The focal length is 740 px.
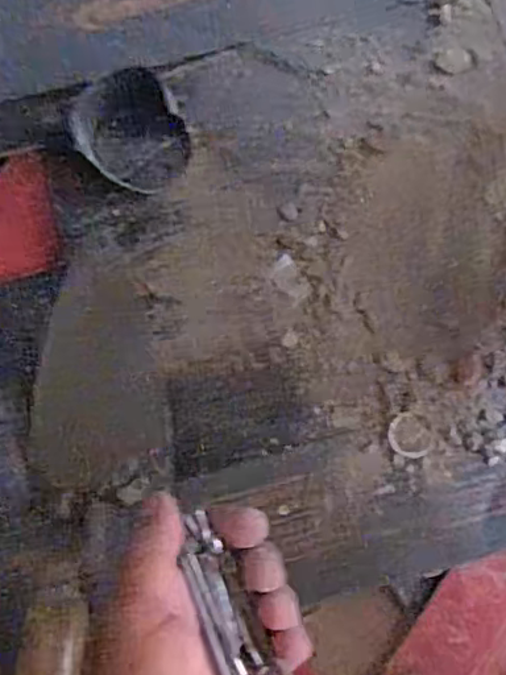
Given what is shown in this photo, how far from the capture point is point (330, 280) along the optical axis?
42.6 centimetres

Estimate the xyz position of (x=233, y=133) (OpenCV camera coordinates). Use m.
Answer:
(-0.012, -0.124, 0.462)

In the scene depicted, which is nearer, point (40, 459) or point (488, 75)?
point (40, 459)

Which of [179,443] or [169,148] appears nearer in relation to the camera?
[179,443]

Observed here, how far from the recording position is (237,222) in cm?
44.6

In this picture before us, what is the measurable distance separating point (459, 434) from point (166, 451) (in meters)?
0.160

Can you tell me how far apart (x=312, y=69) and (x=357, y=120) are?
4.5cm

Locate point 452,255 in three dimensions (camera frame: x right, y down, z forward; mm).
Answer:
(114, -47, 430)

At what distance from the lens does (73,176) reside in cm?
45.9

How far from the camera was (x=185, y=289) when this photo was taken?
0.437 m

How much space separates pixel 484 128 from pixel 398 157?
2.23 inches

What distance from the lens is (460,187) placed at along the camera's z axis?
448 millimetres

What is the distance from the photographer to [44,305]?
447 mm

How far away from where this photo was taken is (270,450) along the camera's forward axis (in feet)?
1.344

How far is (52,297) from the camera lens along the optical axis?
448 millimetres

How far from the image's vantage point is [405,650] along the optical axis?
0.387 meters

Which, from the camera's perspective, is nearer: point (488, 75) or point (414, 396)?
point (414, 396)

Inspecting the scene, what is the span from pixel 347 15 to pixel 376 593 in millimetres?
350

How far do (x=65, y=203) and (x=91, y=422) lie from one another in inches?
5.37

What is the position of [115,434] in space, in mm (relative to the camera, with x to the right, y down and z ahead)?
(-78, 55, 417)

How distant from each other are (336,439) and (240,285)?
0.345ft
